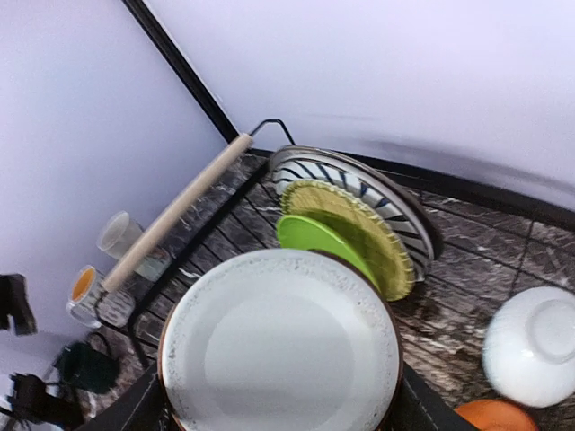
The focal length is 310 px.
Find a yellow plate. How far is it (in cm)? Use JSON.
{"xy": [320, 201], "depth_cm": 31.8}
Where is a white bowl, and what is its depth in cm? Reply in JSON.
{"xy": [530, 337], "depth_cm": 17.6}
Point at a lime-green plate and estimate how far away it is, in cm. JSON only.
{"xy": [300, 233], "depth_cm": 34.3}
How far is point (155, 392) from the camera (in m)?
0.072
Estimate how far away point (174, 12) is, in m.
0.514
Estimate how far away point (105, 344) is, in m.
0.545
